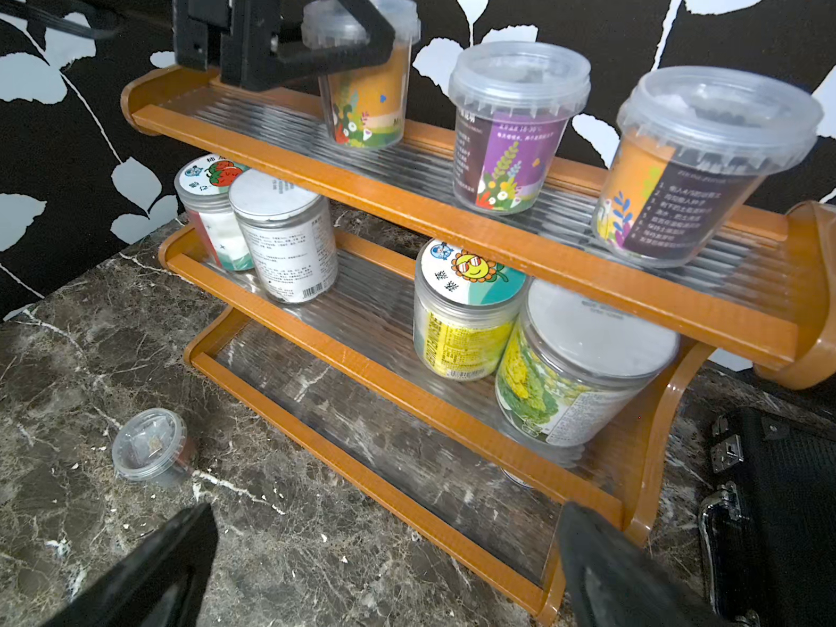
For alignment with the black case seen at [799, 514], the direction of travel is right.
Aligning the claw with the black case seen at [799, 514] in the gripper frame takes 37 cm to the right and 20 cm down.
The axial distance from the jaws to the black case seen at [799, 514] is 15 cm.
